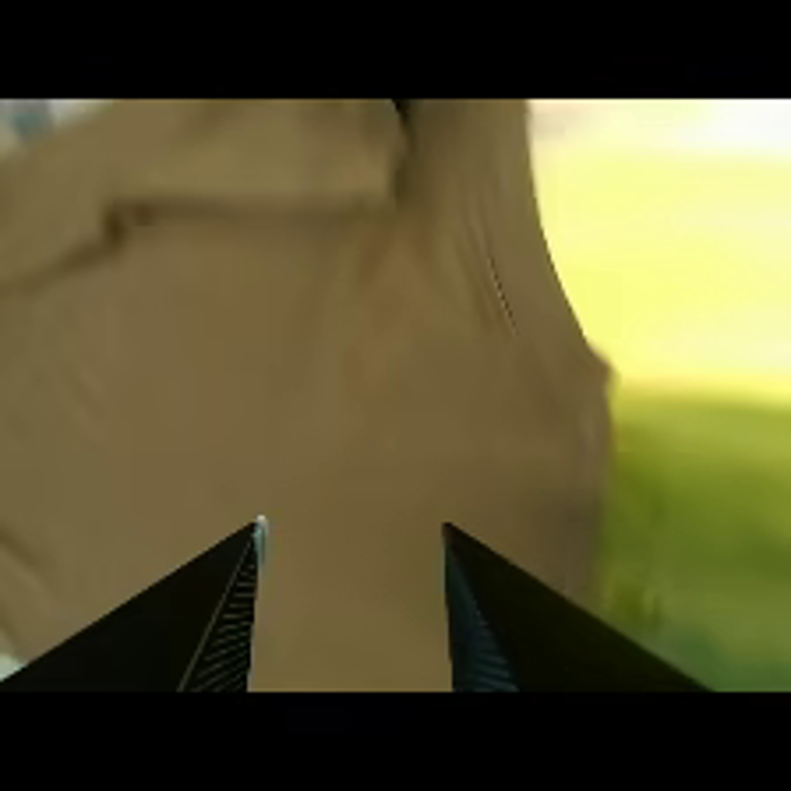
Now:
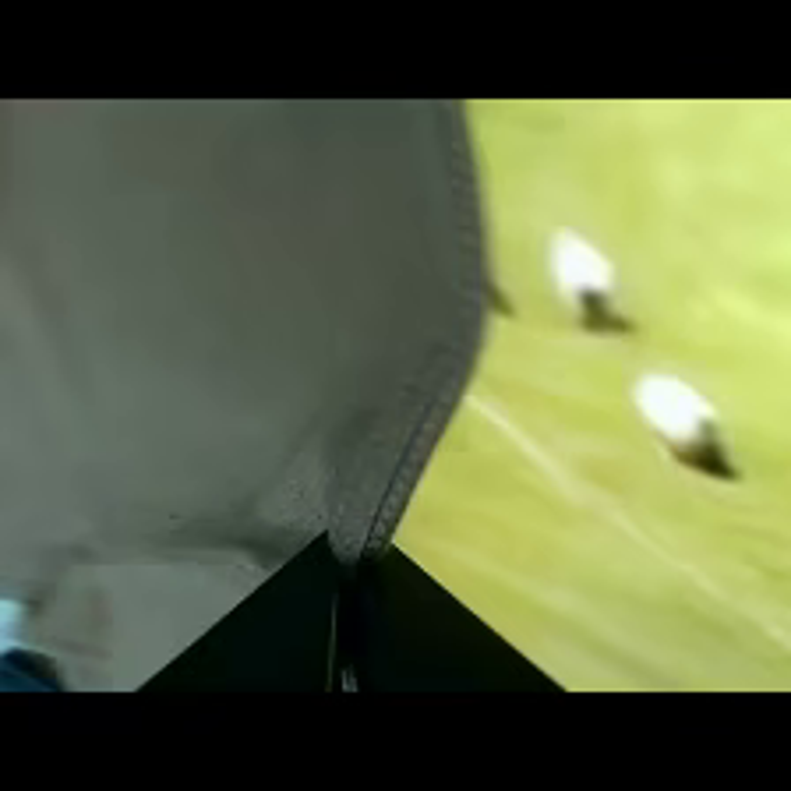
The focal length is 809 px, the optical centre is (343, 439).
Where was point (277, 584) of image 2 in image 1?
on the gripper
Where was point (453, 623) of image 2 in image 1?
on the gripper
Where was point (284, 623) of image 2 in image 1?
on the gripper
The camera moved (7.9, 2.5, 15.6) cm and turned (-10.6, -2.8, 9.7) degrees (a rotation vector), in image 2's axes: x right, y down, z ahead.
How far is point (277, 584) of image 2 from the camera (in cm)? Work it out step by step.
In image 1: it moves with the camera, so can't triangulate
Depth ≈ 16.0 cm
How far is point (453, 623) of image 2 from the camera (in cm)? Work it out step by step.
In image 1: it moves with the camera, so can't triangulate
Depth ≈ 14.1 cm
